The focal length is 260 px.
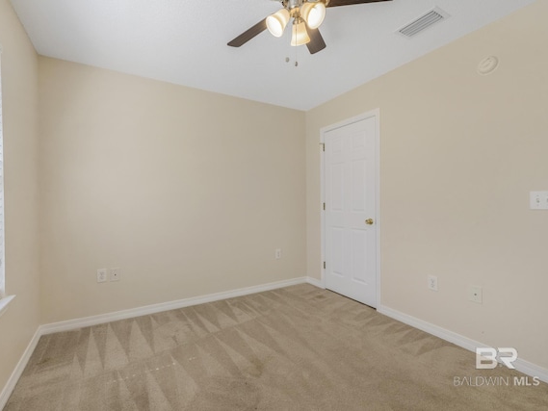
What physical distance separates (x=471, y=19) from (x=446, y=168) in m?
1.09

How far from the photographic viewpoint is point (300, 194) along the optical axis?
3.75 m

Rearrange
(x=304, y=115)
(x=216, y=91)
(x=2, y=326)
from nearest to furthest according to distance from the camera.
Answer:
(x=2, y=326)
(x=216, y=91)
(x=304, y=115)

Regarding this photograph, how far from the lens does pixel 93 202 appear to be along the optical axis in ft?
7.92

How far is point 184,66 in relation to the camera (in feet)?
8.20

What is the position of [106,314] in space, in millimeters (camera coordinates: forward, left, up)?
(2466, 1650, -1068)

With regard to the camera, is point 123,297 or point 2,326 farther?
point 123,297

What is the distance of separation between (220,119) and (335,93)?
57.1 inches

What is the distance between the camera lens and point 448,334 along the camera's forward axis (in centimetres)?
223

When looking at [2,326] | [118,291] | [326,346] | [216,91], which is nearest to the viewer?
[2,326]

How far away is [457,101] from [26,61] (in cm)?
346

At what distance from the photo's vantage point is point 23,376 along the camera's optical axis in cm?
167

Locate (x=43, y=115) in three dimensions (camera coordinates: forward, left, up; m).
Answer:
(2.23, 2.07, 0.81)

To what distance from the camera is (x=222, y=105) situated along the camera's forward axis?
3123 mm

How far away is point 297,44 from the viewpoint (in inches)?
68.7

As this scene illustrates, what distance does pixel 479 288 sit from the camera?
81.0 inches

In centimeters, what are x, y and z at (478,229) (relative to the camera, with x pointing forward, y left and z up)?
(206, -157, -19)

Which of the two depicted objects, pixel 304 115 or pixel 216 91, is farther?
pixel 304 115

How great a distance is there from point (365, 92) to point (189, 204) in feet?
7.67

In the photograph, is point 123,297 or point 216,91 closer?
point 123,297

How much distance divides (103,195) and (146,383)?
1.71m

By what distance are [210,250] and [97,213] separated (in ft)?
4.00

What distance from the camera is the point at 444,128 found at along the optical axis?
226cm
